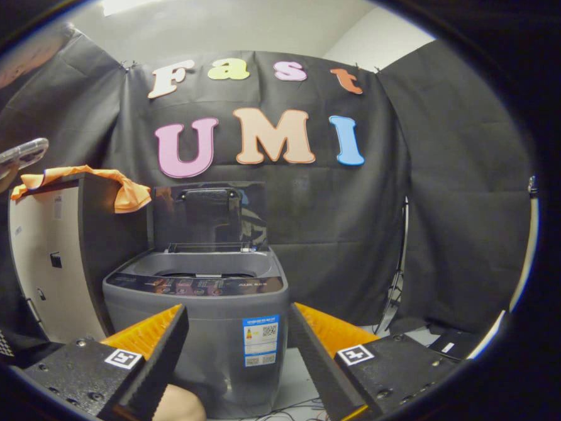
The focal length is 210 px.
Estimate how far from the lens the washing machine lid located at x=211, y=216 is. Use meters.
0.513 meters
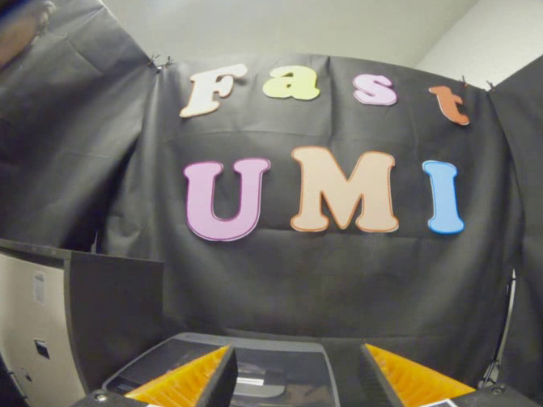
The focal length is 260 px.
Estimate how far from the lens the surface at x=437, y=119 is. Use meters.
0.670 meters
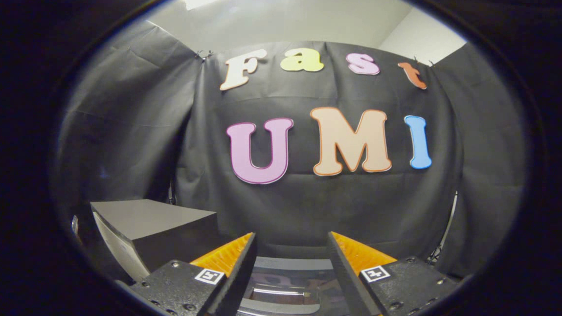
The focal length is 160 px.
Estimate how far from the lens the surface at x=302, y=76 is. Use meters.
0.516 meters
